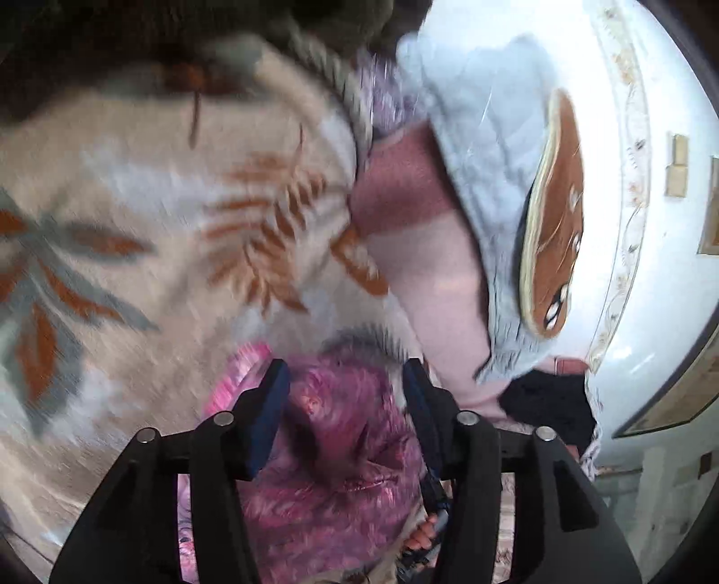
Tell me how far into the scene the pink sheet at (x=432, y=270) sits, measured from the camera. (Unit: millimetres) 408 mm
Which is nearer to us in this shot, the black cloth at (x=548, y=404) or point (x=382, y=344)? point (x=382, y=344)
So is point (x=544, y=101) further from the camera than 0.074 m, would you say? yes
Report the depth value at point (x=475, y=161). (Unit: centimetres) 21.8 cm
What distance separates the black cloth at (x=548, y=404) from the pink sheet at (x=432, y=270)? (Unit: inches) 25.7 in
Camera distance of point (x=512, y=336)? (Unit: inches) 14.4 in
